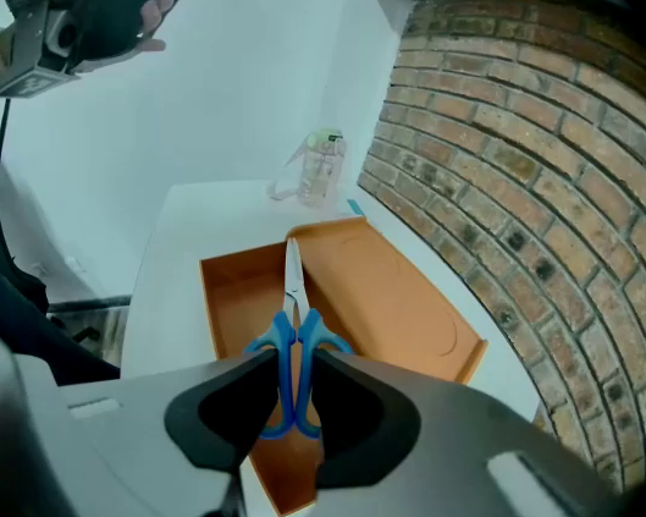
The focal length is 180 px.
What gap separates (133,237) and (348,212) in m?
0.765

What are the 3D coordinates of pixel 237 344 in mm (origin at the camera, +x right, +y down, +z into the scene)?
(-95, 98, 183)

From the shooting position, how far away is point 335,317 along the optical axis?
0.182 m

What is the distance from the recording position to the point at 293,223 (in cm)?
37.9

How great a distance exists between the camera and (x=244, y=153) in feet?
1.539

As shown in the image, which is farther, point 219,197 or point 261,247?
point 219,197

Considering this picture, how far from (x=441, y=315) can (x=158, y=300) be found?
35.5 centimetres

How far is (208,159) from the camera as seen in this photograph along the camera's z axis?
0.435 metres

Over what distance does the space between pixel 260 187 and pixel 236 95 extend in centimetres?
26.8

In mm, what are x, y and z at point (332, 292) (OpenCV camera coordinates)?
(11, 36, 192)

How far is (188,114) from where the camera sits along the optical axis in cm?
33.6

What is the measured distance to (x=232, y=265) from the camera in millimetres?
214

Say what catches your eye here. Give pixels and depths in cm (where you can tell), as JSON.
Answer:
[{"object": "scissors", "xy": [291, 307]}, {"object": "orange box", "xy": [233, 307], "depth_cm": 21.1}]

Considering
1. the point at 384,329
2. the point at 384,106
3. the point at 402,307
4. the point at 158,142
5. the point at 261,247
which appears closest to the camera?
the point at 384,329

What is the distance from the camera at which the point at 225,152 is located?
44.4 cm

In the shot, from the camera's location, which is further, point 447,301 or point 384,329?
point 447,301

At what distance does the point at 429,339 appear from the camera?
17.2cm

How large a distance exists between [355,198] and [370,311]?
17.47 inches
